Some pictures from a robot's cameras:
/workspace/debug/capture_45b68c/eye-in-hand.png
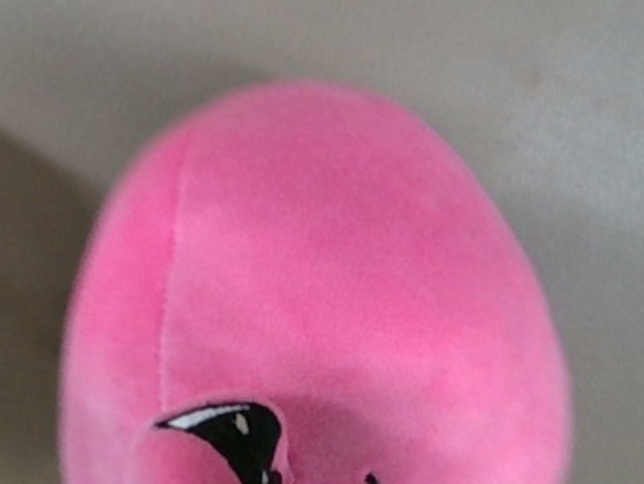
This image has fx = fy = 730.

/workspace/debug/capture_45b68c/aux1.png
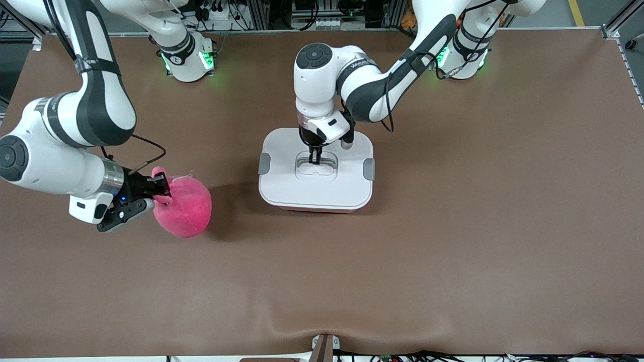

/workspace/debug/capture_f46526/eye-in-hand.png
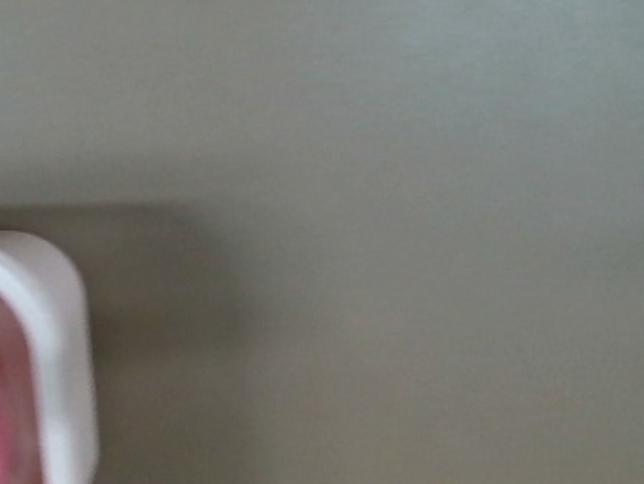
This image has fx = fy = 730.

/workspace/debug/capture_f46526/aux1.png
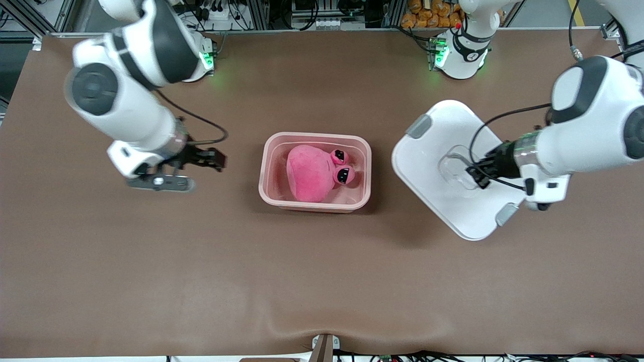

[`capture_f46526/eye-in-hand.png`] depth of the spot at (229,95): 46 cm
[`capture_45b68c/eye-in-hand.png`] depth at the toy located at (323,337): 19 cm
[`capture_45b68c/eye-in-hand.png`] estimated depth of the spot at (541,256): 37 cm
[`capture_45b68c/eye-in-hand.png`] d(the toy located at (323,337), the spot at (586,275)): 22 cm
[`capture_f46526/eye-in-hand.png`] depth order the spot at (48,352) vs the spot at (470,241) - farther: The spot at (470,241)
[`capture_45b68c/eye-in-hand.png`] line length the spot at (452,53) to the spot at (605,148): 9 cm
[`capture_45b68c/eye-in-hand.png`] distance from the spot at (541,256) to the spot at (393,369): 20 cm
